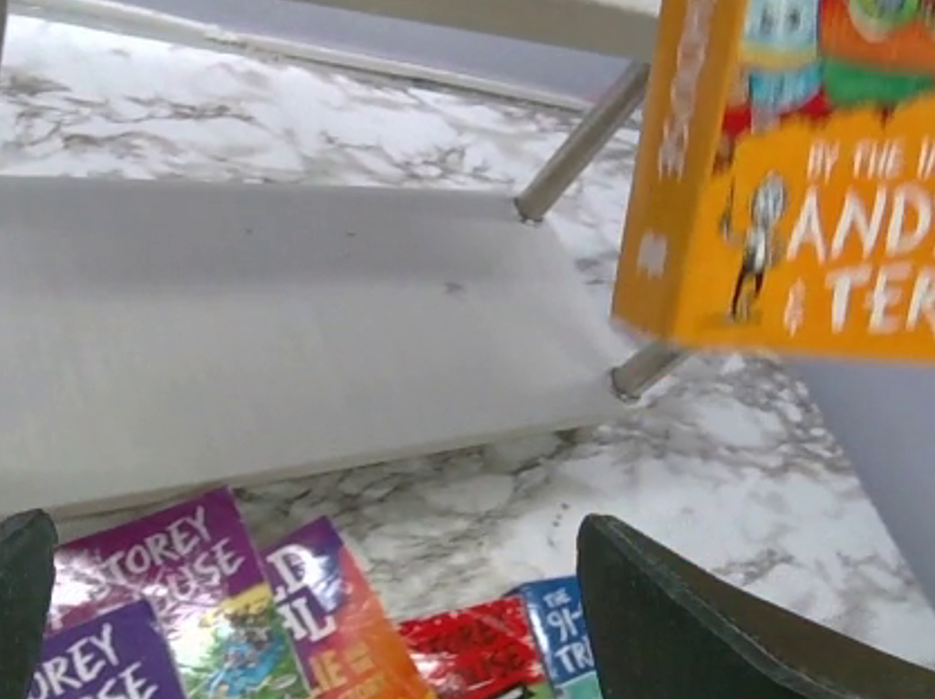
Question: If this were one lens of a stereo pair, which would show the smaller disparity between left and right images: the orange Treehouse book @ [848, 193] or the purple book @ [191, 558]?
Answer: the purple book

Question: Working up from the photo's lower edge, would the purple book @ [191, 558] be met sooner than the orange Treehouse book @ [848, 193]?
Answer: yes

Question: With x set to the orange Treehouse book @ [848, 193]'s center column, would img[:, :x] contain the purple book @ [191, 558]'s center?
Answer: yes

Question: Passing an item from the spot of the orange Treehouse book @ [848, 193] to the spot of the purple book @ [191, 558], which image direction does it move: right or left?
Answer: left

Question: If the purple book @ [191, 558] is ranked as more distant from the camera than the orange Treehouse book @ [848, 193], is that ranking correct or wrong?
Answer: correct

